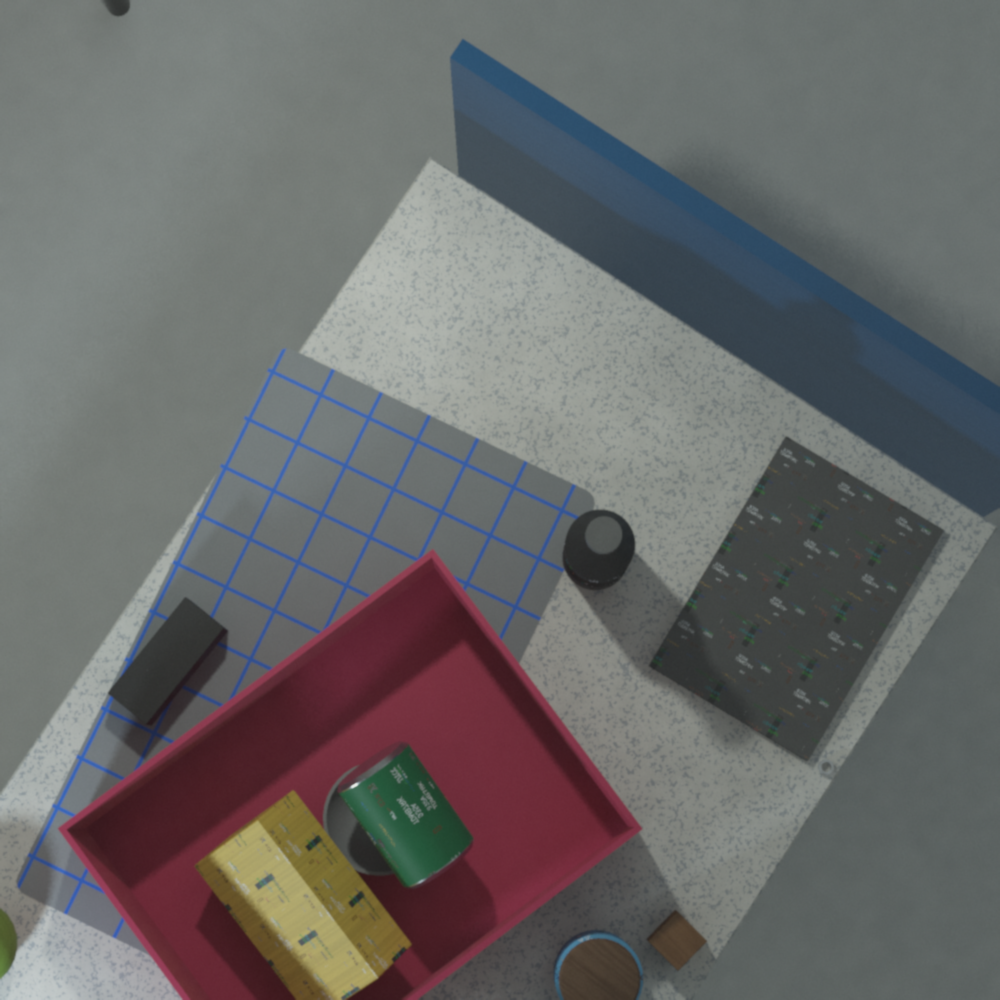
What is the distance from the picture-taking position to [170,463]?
11.332 feet

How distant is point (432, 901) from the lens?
2.639 m

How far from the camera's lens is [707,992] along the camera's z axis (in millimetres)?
3392

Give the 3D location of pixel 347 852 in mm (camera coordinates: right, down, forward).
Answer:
(-135, 312, 2626)

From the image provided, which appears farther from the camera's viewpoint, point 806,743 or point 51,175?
point 51,175

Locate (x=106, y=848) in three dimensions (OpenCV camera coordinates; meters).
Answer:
(-0.351, 0.311, 2.644)

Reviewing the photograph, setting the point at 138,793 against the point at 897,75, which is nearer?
the point at 138,793

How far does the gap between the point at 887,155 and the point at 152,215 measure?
86.8 centimetres

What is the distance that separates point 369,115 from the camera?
349.5 centimetres

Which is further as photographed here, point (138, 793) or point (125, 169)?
point (125, 169)

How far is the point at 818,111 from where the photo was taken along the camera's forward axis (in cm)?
349.5

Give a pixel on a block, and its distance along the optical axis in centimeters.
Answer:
[167,661], 262.0 centimeters

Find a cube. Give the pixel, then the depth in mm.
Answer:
(676,940), 2603 mm

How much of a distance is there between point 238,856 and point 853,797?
3.504 ft

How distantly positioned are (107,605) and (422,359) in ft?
2.872

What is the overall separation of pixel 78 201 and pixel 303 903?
1220mm

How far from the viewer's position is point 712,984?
3393 millimetres

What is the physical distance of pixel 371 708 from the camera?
2.657m

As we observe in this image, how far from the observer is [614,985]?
2525 millimetres
